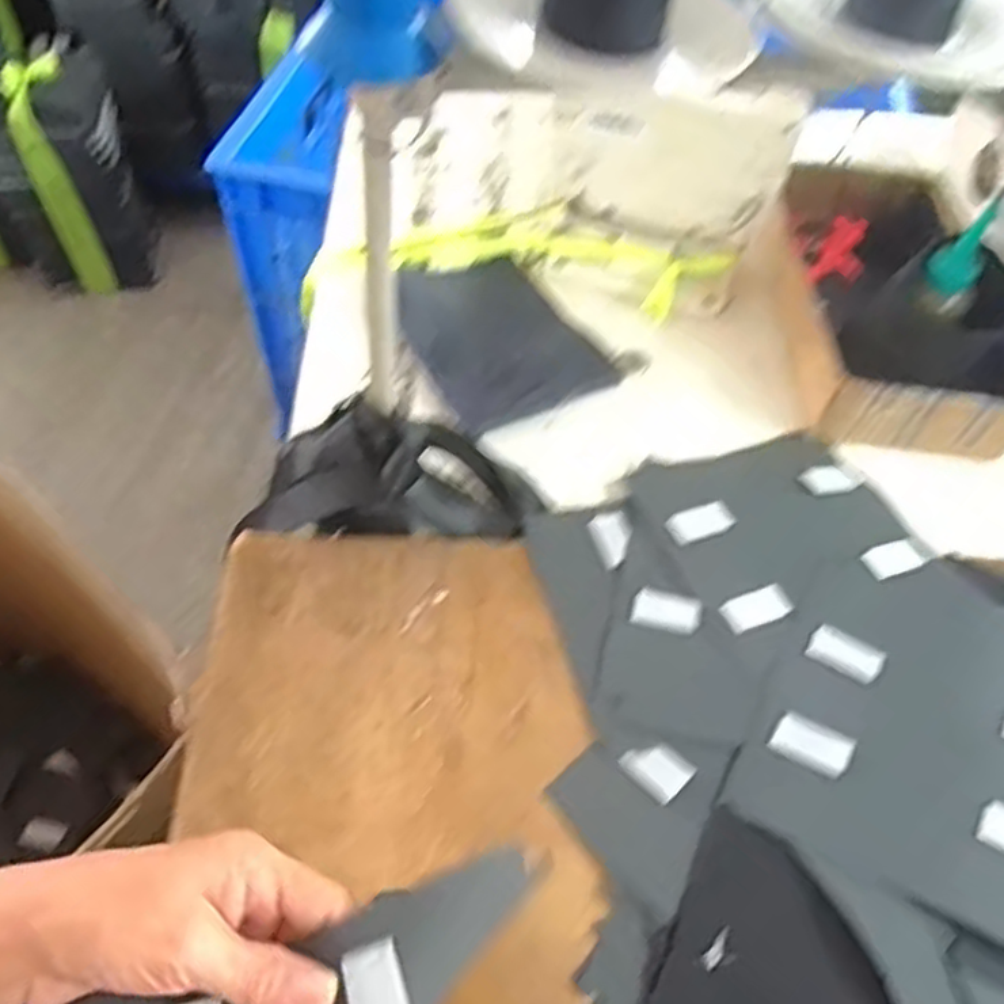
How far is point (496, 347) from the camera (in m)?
0.644
